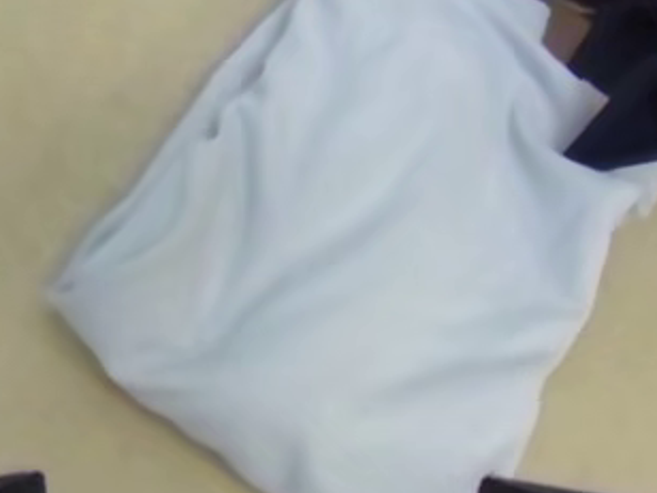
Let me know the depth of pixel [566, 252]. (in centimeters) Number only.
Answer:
35.1
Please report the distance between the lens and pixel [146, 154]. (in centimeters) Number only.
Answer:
31.3
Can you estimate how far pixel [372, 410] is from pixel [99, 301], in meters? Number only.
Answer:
0.116
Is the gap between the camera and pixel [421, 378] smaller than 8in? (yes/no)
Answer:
No
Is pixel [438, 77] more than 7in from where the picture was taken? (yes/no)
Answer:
Yes
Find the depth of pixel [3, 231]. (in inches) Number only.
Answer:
10.7
